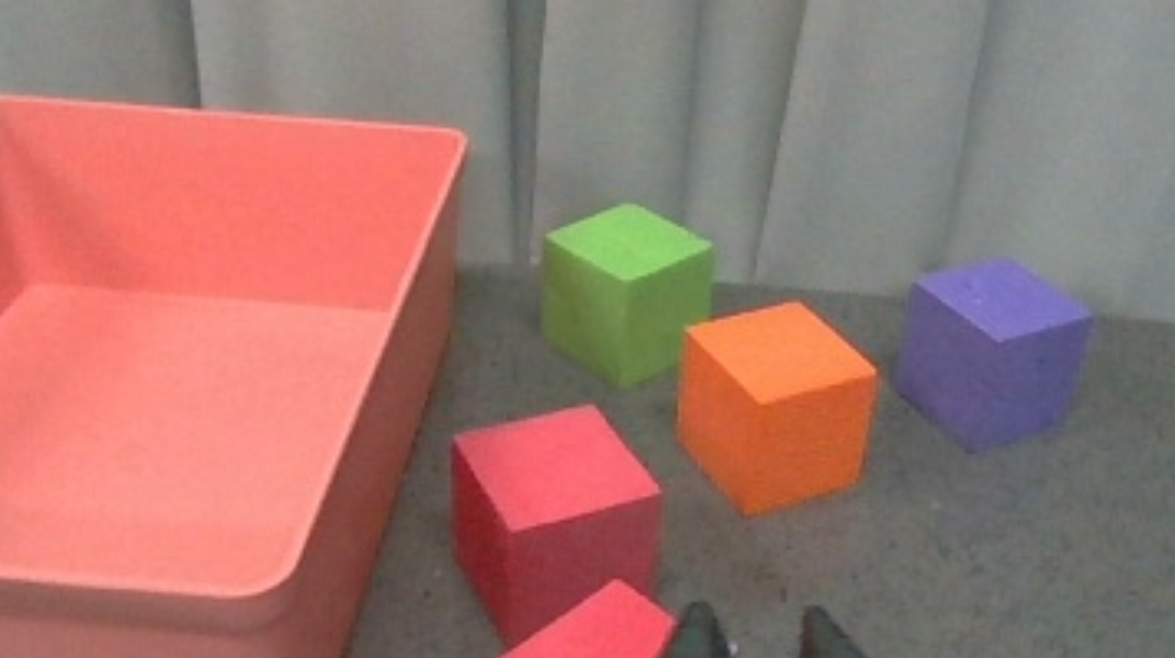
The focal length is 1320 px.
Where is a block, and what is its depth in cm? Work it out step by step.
Location: (778, 393)
Edge pixels: (750, 309), (804, 499)
Span in pixels = sqrt((804 - 750)^2 + (499 - 309)^2) = 198 px
Physical span: about 8.6 cm
Depth = focal length * physical span / span in pixels = 1320 * 8.6 / 198 = 57.3 cm
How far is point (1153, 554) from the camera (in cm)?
55.3
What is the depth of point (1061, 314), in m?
0.593
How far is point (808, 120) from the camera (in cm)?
67.7
